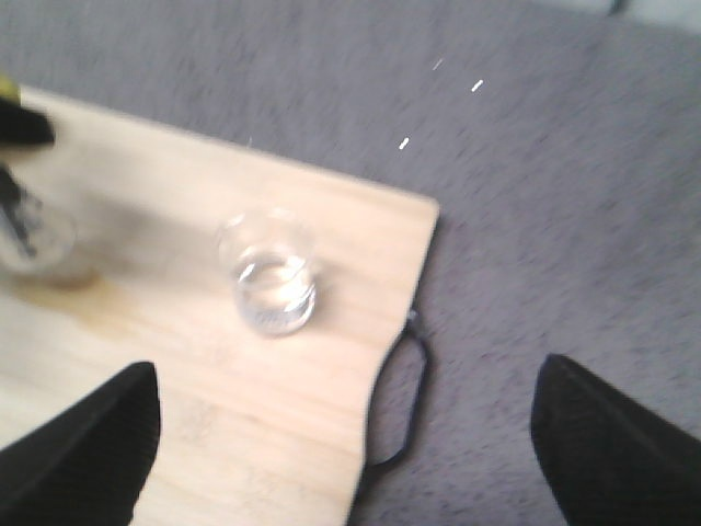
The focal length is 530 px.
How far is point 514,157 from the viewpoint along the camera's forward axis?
0.412 m

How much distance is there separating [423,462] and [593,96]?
1.123 feet

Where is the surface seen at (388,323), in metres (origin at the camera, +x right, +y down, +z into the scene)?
(0.019, 0.041, 0.305)

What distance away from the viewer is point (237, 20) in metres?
0.498

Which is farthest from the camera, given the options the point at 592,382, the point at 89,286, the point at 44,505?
the point at 89,286

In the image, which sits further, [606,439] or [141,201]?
[141,201]

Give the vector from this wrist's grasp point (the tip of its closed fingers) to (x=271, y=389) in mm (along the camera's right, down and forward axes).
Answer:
(-44, 40, 164)

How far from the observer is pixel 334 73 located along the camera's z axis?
459mm

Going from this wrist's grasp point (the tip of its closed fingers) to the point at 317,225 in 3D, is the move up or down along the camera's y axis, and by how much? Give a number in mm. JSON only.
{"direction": "up", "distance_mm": 49}

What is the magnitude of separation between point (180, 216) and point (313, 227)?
0.280 feet

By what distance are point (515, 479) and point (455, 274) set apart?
125 mm

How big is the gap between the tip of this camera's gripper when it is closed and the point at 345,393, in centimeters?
16.9

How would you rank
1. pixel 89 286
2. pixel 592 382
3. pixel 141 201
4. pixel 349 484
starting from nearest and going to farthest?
pixel 592 382
pixel 349 484
pixel 89 286
pixel 141 201

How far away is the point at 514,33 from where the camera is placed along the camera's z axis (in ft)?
1.662

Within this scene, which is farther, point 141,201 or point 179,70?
point 179,70

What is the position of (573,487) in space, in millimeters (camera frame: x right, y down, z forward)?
(41, 44, 100)

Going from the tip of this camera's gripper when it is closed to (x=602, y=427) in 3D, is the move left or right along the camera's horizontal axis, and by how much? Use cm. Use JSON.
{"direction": "right", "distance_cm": 4.0}

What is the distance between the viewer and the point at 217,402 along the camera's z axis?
27.6 cm

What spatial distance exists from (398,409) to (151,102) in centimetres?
30.6

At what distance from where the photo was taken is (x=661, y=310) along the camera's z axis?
0.341m

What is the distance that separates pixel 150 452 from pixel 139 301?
0.218m

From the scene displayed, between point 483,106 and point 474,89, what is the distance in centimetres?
2.3

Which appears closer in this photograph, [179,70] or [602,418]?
[602,418]

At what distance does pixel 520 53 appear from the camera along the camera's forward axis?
490mm

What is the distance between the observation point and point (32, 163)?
1.185 ft

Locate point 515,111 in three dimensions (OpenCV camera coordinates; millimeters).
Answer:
(132, -115, 443)

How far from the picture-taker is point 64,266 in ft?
1.042
